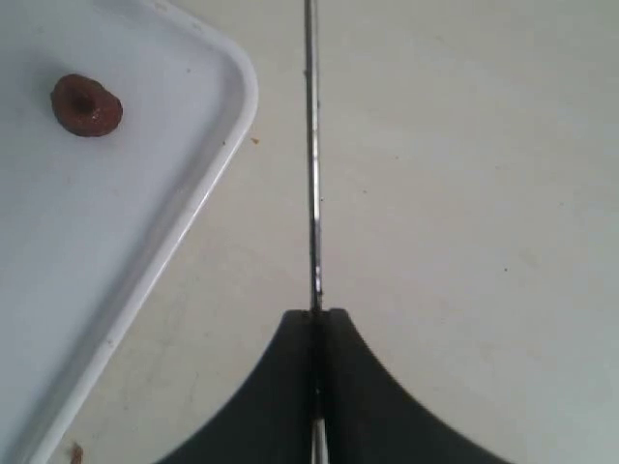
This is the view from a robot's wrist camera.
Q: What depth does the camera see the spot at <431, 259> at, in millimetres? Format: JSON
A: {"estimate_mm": 223}
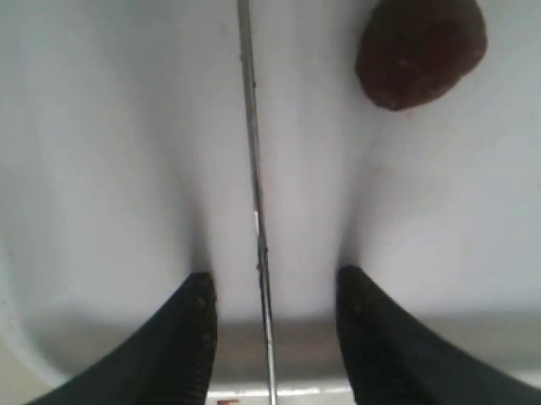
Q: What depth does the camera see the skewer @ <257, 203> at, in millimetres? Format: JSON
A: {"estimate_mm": 118}
